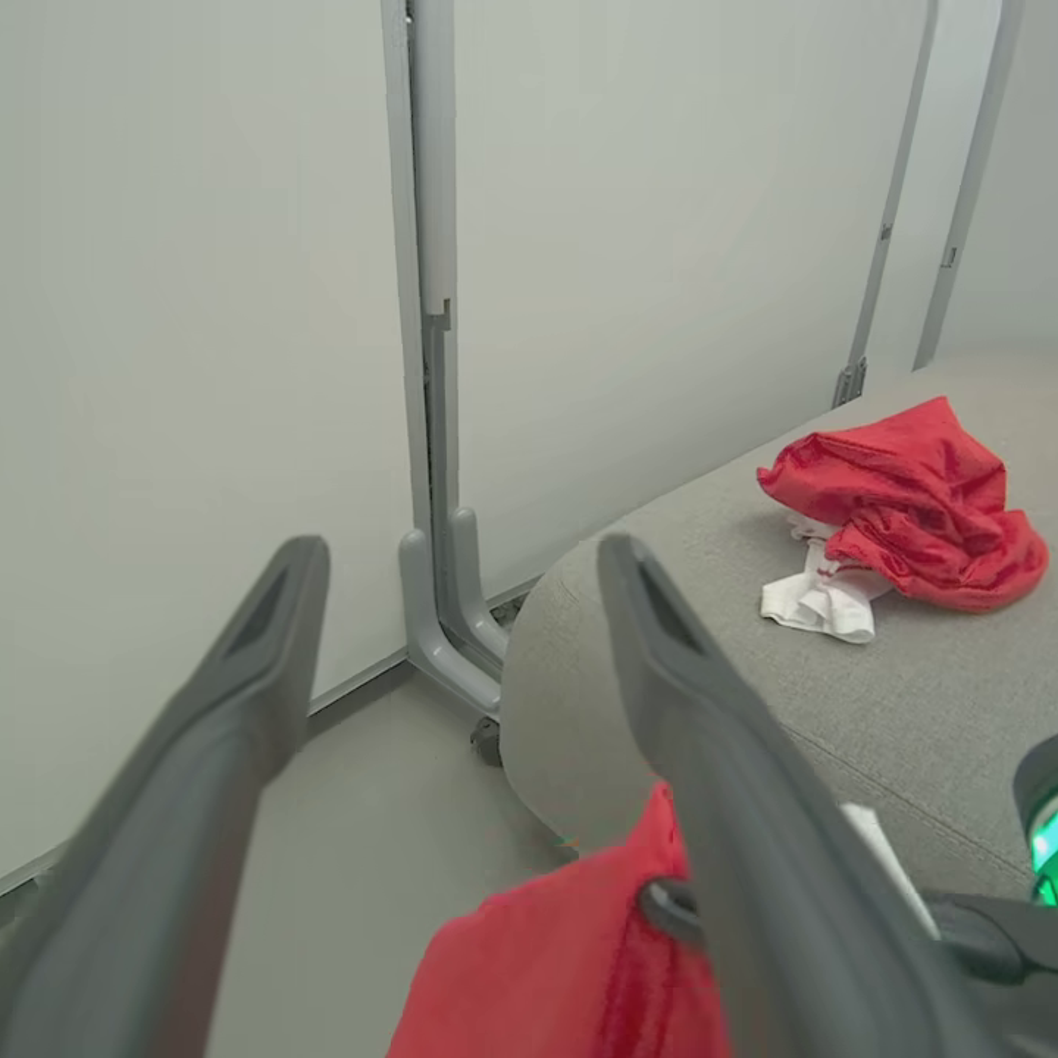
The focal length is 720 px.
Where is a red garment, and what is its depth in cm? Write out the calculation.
Location: (900, 479)
Endpoints: (843, 431), (998, 606)
Size in the image = sqrt((998 - 843)^2 + (606 - 431)^2) = 234 px
Actual size ≈ 15.5 cm
Depth = focal length * actual size / size in the image = 720 * 15.5 / 234 = 47.7 cm
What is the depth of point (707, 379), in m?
1.170
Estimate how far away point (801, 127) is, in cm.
107.4
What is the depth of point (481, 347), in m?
0.822
